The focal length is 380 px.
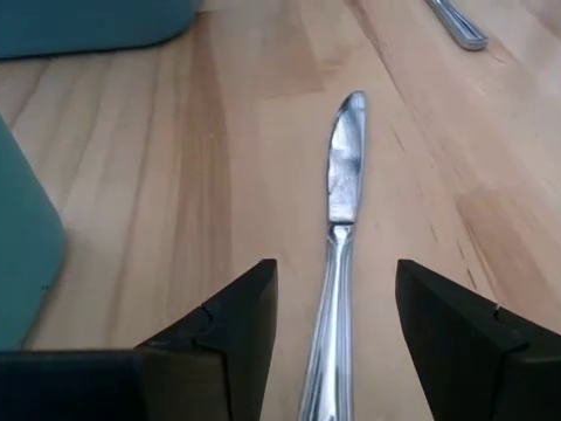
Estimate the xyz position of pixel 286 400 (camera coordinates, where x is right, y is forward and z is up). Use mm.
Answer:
(2, 129, -65)

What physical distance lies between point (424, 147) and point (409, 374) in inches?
4.82

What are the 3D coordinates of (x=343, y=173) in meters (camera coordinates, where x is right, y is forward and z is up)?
(0.032, 0.191, 0.019)

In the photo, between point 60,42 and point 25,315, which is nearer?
point 25,315

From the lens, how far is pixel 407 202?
0.589 feet

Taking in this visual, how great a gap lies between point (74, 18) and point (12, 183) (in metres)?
0.201

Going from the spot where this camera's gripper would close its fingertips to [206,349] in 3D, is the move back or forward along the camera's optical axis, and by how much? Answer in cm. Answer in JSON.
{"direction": "back", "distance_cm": 4.8}

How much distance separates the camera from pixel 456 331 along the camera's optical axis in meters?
0.069

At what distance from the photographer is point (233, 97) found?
0.253 m

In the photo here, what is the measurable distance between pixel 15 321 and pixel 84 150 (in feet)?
0.388

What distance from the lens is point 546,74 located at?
0.775 ft

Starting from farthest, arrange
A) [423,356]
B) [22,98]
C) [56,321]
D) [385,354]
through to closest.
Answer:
[22,98] > [56,321] > [385,354] > [423,356]

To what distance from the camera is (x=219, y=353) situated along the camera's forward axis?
2.36 inches

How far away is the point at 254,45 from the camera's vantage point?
29.8cm

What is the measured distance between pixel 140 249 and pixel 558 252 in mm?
185

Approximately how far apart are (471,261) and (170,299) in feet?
0.419

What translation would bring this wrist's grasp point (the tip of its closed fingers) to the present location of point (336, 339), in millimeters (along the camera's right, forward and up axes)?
(3, 28, -27)

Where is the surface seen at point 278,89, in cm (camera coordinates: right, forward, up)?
(-0.1, 25.4, 8.1)

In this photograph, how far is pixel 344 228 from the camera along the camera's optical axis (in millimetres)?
170

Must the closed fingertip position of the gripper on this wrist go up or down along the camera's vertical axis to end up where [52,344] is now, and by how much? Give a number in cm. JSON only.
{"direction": "down", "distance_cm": 3.2}

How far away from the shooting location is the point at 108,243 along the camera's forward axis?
183mm

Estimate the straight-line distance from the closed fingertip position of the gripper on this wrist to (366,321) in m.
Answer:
0.045

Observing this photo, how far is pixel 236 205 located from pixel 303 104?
89mm

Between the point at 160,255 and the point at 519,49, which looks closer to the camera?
the point at 160,255

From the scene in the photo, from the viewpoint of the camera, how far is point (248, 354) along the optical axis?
0.245 feet

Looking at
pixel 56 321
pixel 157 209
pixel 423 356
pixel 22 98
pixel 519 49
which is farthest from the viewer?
pixel 22 98

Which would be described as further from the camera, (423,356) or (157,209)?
(157,209)
